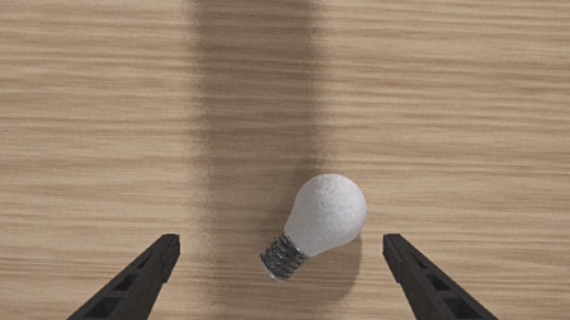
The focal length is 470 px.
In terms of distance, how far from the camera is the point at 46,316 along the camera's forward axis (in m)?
0.220

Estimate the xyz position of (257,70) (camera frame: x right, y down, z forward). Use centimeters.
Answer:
(-1.2, -3.9, 20.0)

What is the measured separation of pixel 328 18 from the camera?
0.197 meters

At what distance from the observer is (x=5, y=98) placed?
20.0 centimetres

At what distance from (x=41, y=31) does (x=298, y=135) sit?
0.391 ft

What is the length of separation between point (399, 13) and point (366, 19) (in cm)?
1.4

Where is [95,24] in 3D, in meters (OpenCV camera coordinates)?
(-0.081, -0.058, 0.195)

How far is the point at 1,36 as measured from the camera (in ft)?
0.638

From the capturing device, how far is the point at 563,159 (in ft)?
0.693

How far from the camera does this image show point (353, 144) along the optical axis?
0.208 metres

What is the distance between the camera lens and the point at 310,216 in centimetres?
18.5

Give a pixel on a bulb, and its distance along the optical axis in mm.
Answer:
[315,224], 185 mm

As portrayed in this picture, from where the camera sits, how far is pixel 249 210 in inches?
8.36

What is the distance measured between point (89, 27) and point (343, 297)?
0.544ft
